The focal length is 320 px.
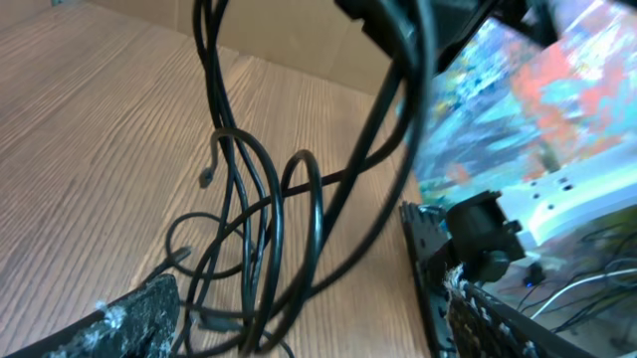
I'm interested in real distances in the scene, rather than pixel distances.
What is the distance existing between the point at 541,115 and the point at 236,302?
95.6 centimetres

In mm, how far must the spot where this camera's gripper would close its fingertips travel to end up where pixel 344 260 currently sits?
378

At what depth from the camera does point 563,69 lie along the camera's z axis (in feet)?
2.67

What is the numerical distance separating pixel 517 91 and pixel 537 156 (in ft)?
0.86

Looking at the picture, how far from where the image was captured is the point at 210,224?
43.1cm

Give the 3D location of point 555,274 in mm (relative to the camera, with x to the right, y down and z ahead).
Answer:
(1065, 430, 1442)

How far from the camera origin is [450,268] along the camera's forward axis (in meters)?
0.42

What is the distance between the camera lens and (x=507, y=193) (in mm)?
373

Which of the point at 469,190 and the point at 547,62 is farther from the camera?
the point at 469,190

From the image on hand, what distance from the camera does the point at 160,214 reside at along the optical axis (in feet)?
1.36

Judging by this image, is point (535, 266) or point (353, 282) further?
point (535, 266)

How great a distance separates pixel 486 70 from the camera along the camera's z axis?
2.695 feet

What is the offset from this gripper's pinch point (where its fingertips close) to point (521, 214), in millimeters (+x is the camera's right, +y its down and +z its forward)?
(220, 4, 253)

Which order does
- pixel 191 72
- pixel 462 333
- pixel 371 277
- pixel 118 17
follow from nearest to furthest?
pixel 462 333, pixel 371 277, pixel 191 72, pixel 118 17

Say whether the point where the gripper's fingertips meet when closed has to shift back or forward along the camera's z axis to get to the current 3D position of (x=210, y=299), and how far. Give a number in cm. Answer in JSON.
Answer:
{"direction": "forward", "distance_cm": 26.8}

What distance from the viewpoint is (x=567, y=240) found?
1.29m

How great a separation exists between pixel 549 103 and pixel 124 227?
1031 mm

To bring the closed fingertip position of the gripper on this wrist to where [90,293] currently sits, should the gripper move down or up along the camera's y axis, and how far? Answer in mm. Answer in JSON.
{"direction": "down", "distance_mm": 83}

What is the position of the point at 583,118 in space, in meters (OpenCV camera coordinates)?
(0.746, -0.171, 0.903)

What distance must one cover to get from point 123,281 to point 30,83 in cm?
38.3

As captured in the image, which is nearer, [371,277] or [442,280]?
[442,280]

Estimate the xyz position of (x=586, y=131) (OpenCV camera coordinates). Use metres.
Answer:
(0.777, -0.139, 0.930)

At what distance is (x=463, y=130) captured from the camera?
94.9 centimetres

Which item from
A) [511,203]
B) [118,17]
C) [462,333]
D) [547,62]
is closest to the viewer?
[462,333]

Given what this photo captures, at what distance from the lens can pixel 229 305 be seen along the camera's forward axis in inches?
14.41

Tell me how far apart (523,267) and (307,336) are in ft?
4.56

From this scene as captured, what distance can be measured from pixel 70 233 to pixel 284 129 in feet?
1.24
